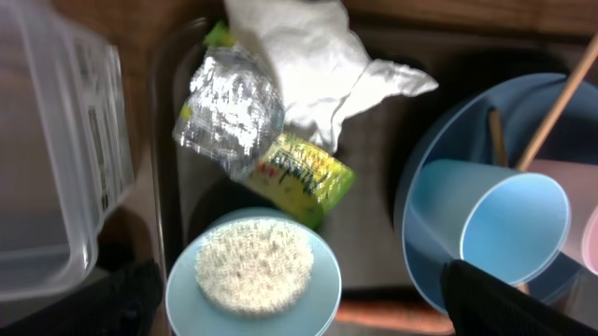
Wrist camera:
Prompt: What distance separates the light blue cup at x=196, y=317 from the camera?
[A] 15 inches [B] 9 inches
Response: B

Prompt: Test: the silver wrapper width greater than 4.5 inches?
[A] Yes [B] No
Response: B

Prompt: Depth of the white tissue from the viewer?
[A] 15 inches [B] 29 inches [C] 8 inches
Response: C

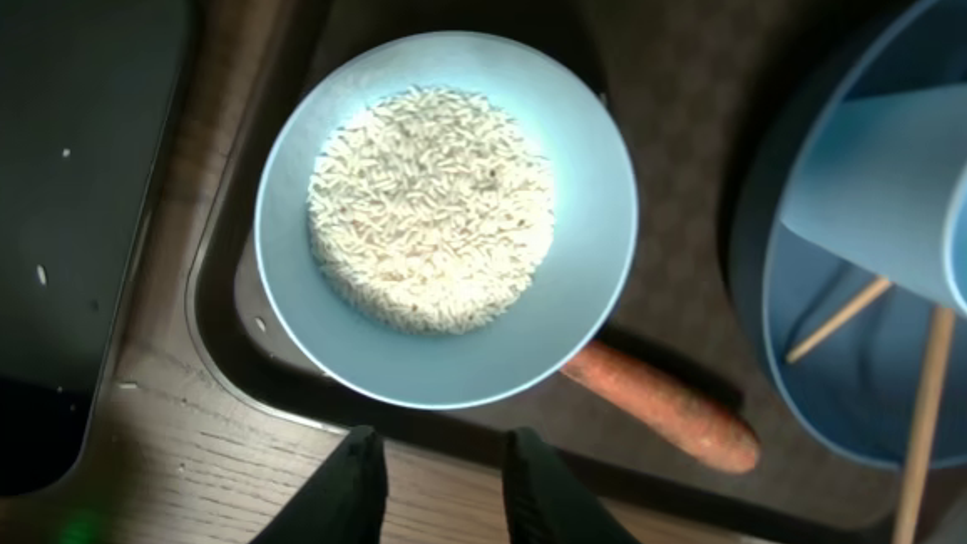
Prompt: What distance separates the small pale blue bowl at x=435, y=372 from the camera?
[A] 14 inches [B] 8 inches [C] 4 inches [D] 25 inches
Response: B

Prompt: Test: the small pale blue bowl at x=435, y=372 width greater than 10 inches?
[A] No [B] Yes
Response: A

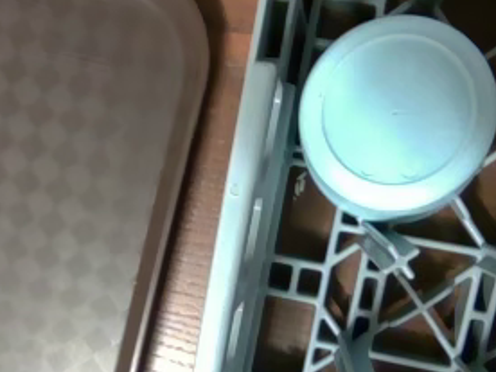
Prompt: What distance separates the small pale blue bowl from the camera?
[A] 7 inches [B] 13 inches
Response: A

